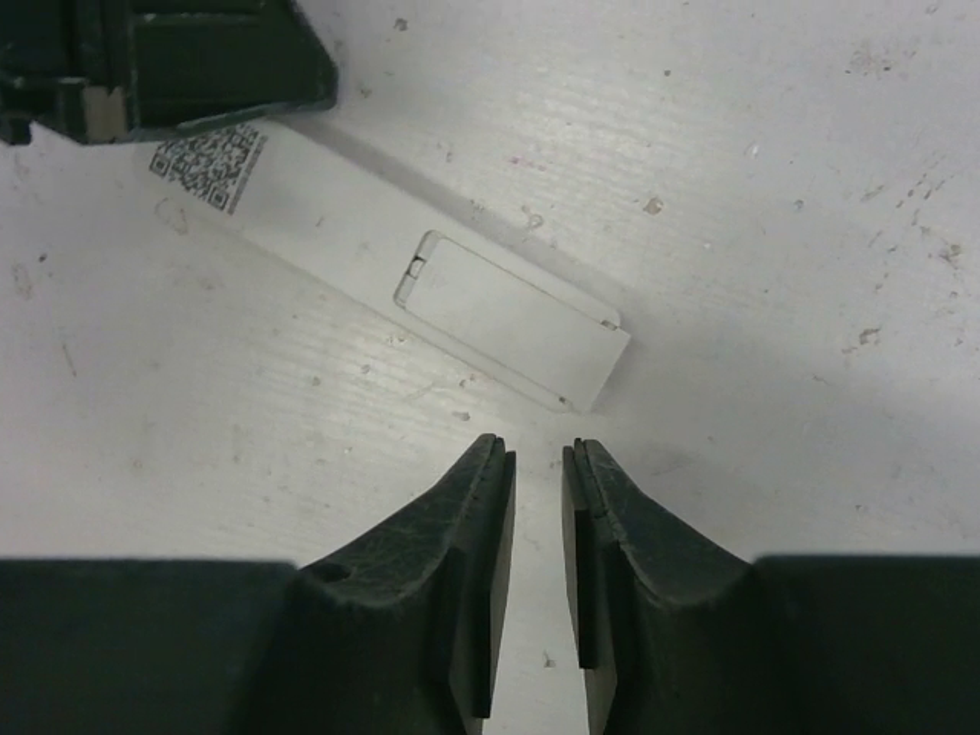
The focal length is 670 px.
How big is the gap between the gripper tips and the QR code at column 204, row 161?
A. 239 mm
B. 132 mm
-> B
